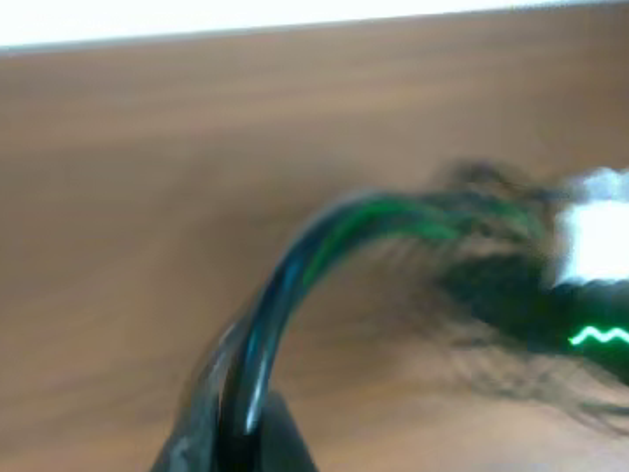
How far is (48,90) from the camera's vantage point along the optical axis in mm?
573

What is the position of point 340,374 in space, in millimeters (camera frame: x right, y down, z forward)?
(21, 118, 497)

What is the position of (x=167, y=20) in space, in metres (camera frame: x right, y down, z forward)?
(-0.164, -0.240, 0.612)

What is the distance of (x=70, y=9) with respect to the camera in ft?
1.824

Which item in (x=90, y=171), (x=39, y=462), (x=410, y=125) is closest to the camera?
(x=39, y=462)

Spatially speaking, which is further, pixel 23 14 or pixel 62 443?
pixel 23 14

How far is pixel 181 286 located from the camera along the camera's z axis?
501 millimetres

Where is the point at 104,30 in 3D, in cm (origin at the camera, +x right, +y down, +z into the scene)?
(-22.9, -22.4, 59.2)

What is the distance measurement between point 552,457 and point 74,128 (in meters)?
0.536

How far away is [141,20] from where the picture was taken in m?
0.599

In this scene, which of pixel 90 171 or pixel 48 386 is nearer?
pixel 48 386

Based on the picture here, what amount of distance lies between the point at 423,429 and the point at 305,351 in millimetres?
115

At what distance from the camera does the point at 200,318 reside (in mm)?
492

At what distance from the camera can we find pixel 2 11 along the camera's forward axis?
0.529 metres

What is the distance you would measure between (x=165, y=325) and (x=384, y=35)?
47.4cm

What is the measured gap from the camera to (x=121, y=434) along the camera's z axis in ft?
1.409

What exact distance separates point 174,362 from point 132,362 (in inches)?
1.36

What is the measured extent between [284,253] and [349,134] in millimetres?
174

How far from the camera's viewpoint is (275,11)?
2.163 feet

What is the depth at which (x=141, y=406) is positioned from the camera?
44.3cm

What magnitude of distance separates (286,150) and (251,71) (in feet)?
0.386

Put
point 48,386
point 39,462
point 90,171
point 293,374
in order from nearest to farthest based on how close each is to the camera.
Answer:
point 39,462, point 48,386, point 293,374, point 90,171

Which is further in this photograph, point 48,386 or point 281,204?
point 281,204
